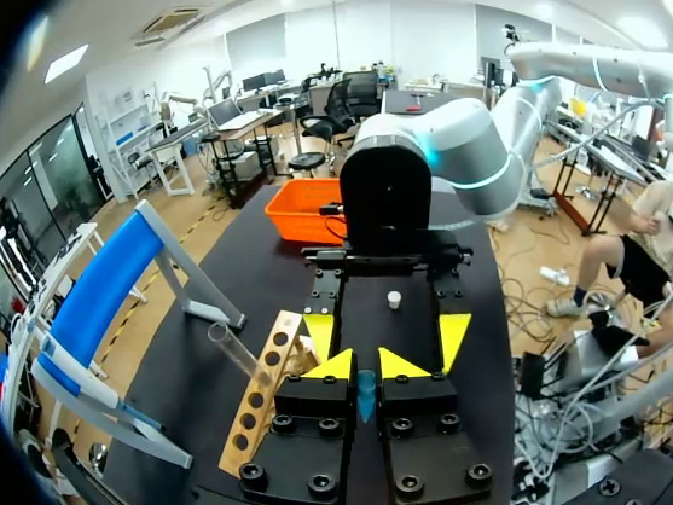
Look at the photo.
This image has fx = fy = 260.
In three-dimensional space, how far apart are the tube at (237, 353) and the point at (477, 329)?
37.1 cm.
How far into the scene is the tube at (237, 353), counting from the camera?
21.7 cm.
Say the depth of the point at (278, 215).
54.4 cm.
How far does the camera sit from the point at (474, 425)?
26.2 cm.
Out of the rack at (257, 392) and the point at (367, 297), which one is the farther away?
The point at (367, 297).
